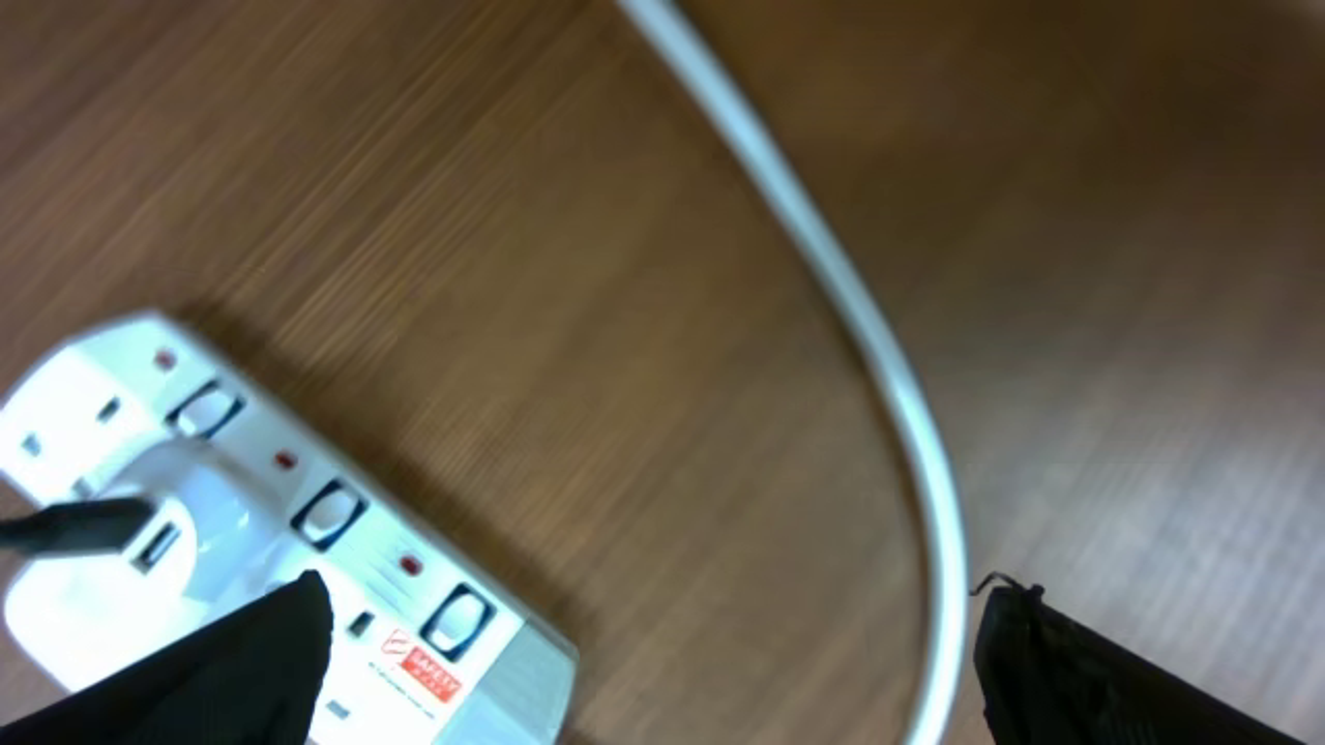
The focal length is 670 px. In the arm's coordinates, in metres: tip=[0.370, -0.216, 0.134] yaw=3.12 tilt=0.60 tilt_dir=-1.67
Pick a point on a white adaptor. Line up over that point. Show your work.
White adaptor: pixel (135, 416)
Spot straight below the gripper: (637, 537)
Offset right in the image ≈ -0.160 m
Offset up in the image ≈ 0.039 m
Image right, in the arm's axes = (cos(yaw), sin(yaw)) = (cos(3.12), sin(3.12)) = (-1.000, 0.022)
Image up, in the arm's axes = (-sin(yaw), cos(yaw)) = (-0.022, -1.000)
Move = offset right × image right + offset up × image up = -0.160 × (-1.000, 0.022) + 0.039 × (-0.022, -1.000) = (0.159, -0.043) m
Goal = tip + move = (0.370, -0.216) + (0.159, -0.043) = (0.529, -0.259) m
Distance to move = √(0.159² + (-0.043)²) = 0.165 m
Already lined up (within 0.02 m)? 0.165 ≥ 0.02, so no
